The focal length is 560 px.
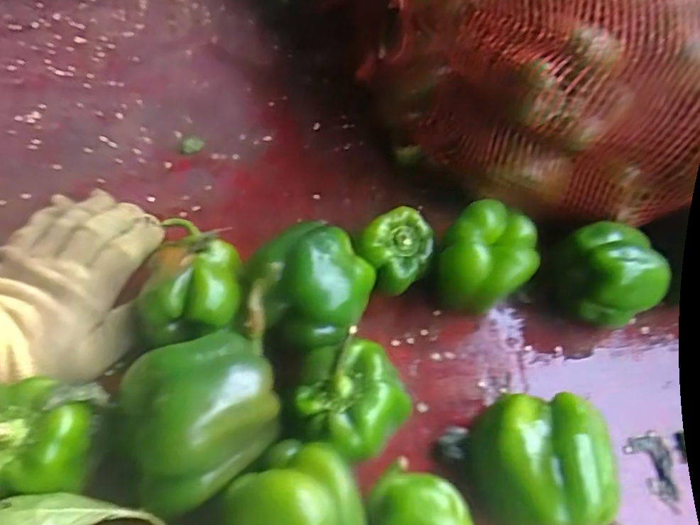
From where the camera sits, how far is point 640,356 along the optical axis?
0.473 meters

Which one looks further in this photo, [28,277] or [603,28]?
[603,28]

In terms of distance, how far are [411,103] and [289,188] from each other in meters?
0.137

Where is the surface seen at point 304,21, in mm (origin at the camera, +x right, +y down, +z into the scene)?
(-51, -267, 618)

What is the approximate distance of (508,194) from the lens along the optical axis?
485 millimetres

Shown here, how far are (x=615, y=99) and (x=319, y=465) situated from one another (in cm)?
33.8

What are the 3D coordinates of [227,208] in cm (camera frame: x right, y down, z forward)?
(-11.7, -5.1, 53.2)

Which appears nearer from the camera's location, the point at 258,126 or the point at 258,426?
the point at 258,426

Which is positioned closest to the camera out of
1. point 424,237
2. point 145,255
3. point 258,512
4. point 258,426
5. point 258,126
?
point 258,512

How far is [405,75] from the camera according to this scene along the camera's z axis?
506 mm

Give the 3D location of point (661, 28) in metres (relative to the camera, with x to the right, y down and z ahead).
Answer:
(0.224, -0.169, 0.401)

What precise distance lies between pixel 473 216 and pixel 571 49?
0.139 metres

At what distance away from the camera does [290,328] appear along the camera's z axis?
39.4cm

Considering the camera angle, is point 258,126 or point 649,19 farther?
point 258,126

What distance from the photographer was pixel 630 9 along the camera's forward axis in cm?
40.4

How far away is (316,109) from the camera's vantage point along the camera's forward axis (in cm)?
58.7

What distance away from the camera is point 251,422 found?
0.340 m

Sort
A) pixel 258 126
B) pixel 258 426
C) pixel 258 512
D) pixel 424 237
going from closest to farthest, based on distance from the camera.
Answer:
pixel 258 512 → pixel 258 426 → pixel 424 237 → pixel 258 126

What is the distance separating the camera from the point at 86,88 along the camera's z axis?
0.623m

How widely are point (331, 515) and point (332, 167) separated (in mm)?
328

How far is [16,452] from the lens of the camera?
30.7cm

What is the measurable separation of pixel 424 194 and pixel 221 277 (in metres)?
0.211

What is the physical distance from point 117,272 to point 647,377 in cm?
41.9
